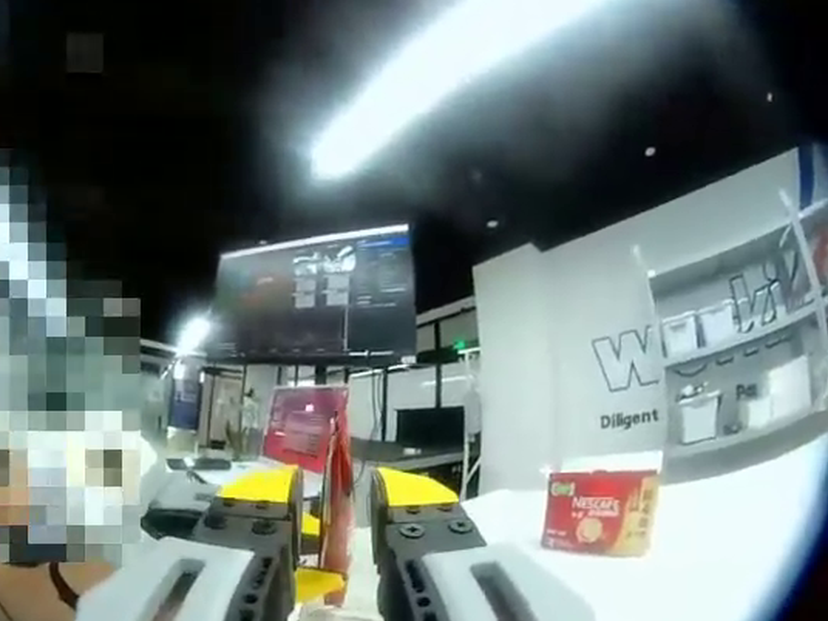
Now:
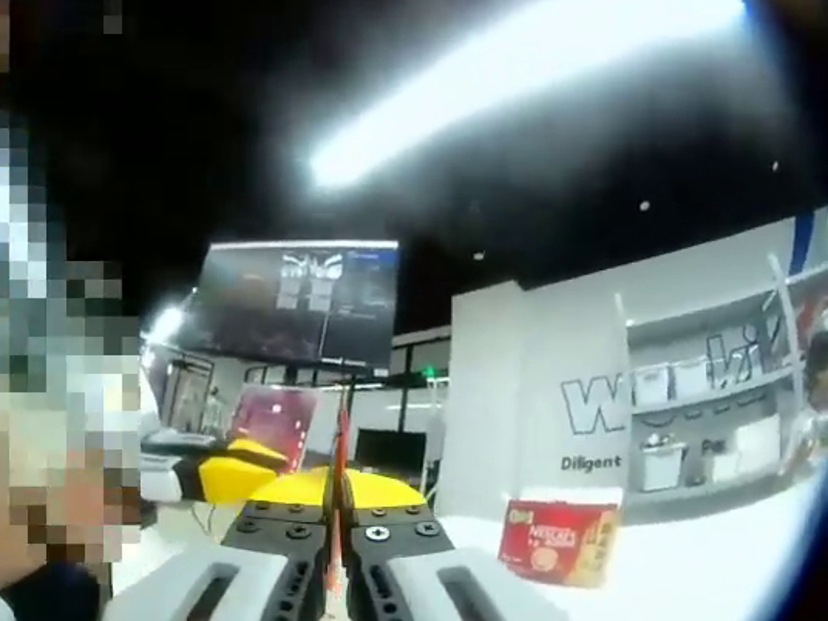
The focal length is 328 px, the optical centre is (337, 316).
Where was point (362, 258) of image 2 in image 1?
[373, 246]
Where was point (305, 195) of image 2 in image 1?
[307, 190]
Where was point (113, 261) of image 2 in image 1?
[127, 281]
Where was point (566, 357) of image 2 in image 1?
[592, 315]
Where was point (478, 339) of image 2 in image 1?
[502, 307]
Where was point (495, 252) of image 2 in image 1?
[507, 218]
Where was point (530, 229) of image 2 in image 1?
[538, 190]
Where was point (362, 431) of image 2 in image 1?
[400, 412]
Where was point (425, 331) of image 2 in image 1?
[449, 305]
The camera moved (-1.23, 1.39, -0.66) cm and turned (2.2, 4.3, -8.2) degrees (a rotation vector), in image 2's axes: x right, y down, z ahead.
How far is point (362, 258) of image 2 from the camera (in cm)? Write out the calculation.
Match in image 1: (373, 246)
Lens distortion: small
Corrected for the turn = (373, 246) rotated by (-2.2, -4.3, 8.2) degrees = (357, 263)
Shift in x = 357 - 362 = -5 px, too small to triangulate
Depth ≈ 84.4 cm
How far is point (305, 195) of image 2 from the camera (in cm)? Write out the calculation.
Match in image 1: (307, 190)
Lens distortion: too large to triangulate
Depth ≈ 240.1 cm
